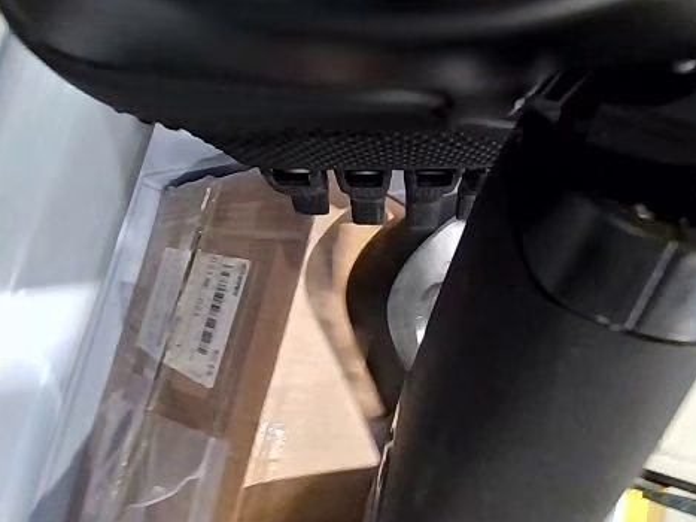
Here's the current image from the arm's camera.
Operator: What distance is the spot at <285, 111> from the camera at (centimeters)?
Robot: Roughly 6.3 cm
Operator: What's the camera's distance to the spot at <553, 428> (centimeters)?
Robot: Roughly 7.9 cm
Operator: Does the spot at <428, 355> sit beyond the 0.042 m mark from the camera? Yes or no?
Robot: Yes
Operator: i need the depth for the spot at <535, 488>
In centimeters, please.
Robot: Roughly 8.7 cm
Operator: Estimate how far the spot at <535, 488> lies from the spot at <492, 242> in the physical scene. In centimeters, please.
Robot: Roughly 5.2 cm
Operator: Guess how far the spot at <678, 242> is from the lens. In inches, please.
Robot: Roughly 2.2 in
